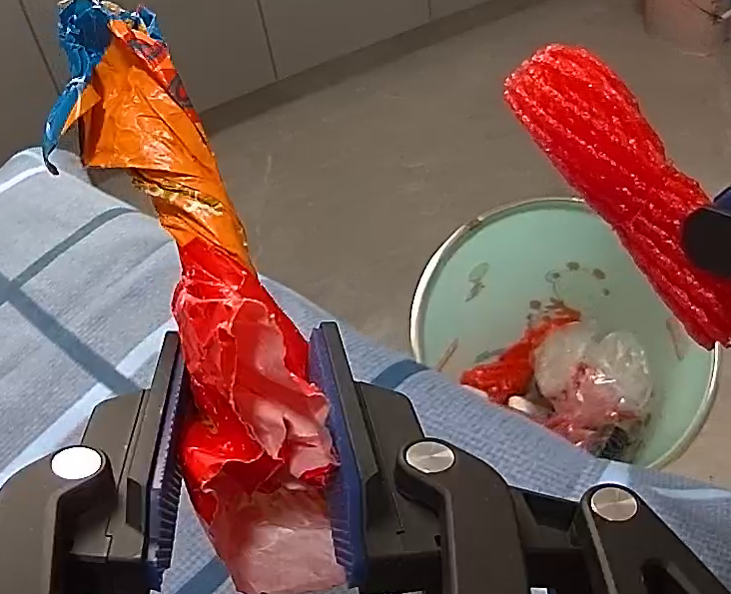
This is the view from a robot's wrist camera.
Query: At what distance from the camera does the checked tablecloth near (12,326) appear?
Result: 30.2 cm.
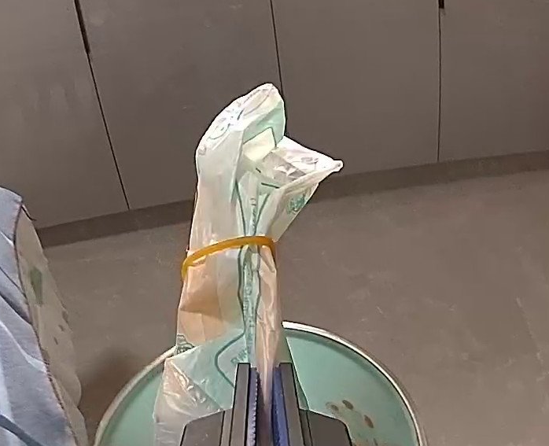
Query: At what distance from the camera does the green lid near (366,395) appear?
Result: 33.5 cm.
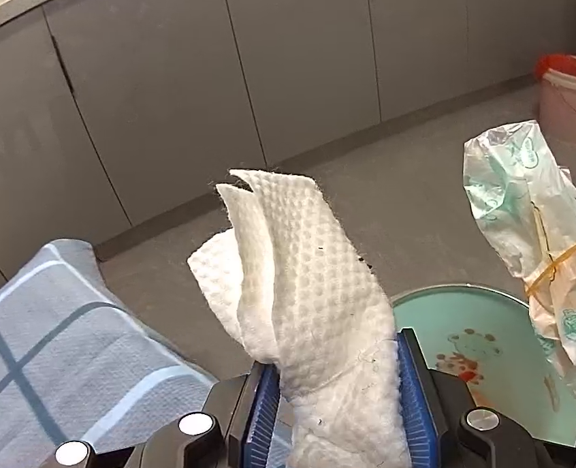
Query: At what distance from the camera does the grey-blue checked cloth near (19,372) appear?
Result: 26.8 cm.
